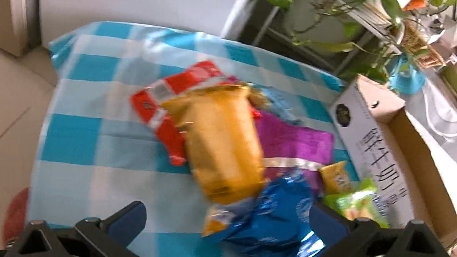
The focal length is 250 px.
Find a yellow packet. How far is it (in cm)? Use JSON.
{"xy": [224, 154], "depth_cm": 18.6}
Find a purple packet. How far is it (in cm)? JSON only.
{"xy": [288, 146], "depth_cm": 24.8}
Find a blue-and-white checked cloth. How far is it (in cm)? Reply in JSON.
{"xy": [99, 160], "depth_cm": 20.4}
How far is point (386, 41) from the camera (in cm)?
35.2
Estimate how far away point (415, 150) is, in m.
0.397
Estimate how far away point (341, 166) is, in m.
0.284
